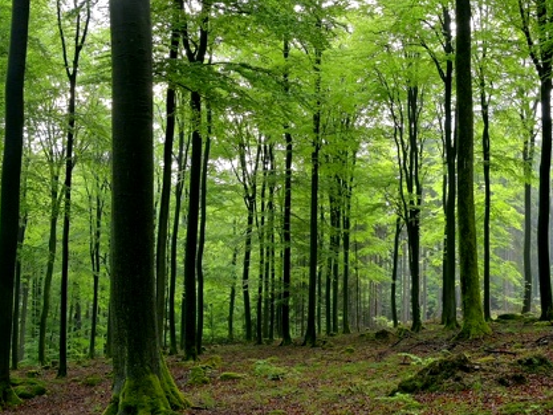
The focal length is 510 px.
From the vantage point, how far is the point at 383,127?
71.9 ft

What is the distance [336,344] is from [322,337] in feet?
13.1

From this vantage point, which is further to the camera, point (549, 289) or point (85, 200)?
point (85, 200)

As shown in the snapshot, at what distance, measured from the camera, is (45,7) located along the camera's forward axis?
15.9 metres

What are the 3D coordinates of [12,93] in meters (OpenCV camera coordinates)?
(-5.59, -2.41, 10.62)

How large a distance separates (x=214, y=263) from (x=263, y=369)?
2091 cm

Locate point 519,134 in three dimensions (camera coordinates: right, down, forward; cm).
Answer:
(944, -284, 2046)

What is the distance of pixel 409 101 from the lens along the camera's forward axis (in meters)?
19.9

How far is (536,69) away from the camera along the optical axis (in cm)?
1622

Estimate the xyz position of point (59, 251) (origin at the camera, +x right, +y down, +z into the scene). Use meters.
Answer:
(-12.90, 2.59, 29.73)

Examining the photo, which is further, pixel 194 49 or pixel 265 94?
pixel 194 49

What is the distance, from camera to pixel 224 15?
33.7ft

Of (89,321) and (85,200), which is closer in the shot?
(85,200)

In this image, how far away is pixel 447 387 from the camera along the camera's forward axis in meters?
7.45

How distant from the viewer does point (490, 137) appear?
2018cm

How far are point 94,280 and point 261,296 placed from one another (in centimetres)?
933

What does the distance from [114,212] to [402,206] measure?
48.3 feet

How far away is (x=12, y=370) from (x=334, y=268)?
48.4 feet

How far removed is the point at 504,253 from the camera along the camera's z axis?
65.8 m

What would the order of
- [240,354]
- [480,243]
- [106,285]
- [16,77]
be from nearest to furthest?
[16,77] → [240,354] → [480,243] → [106,285]

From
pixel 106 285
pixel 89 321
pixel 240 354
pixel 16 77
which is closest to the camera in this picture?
pixel 16 77

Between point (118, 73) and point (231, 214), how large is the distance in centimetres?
1777

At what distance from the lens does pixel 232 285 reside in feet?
80.2
